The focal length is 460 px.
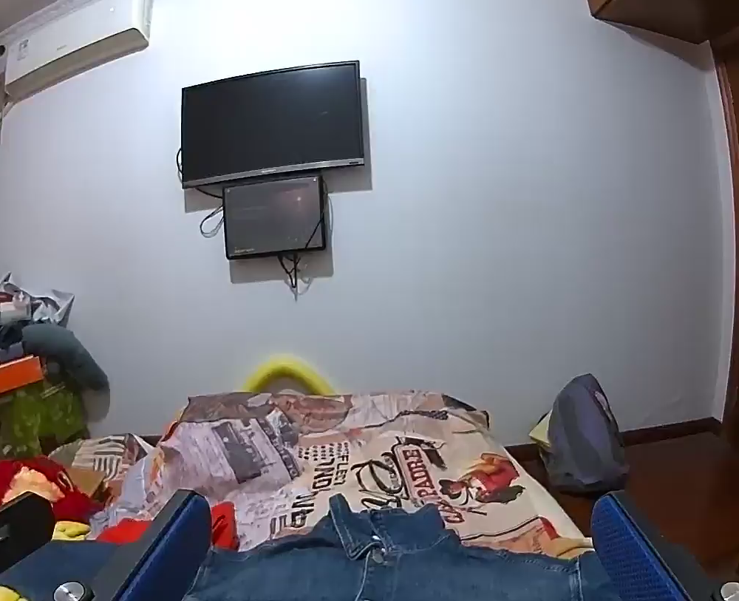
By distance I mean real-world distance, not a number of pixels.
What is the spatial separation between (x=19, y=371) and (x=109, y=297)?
20.76 inches

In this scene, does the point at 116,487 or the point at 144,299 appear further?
the point at 144,299

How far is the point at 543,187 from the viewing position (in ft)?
5.609

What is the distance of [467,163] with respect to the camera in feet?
5.580

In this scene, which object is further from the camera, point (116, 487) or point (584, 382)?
point (584, 382)

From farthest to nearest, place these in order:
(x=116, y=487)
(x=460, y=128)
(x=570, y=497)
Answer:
(x=460, y=128) > (x=570, y=497) > (x=116, y=487)

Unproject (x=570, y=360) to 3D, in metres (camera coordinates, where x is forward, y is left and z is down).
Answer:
(1.779, -0.851, 0.236)

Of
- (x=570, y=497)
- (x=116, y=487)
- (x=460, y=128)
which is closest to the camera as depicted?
(x=116, y=487)

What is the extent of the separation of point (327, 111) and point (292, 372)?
1014 millimetres

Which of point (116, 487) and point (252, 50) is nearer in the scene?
point (116, 487)

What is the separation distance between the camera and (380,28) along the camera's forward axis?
164.4 centimetres

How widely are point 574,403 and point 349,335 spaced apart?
932mm

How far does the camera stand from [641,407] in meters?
1.808

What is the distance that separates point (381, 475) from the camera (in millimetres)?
795

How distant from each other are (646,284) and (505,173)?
0.802m

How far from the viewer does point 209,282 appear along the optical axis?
5.710ft

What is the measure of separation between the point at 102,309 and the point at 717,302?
112.77 inches

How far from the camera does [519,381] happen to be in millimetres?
1788

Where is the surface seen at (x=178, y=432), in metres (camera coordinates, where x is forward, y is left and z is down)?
(0.869, 0.407, 0.264)

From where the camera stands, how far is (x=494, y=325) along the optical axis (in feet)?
5.786

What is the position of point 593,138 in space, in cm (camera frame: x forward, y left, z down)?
(168.8, -93.1, -72.5)

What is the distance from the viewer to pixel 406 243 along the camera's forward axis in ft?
5.677

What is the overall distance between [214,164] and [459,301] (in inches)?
42.90
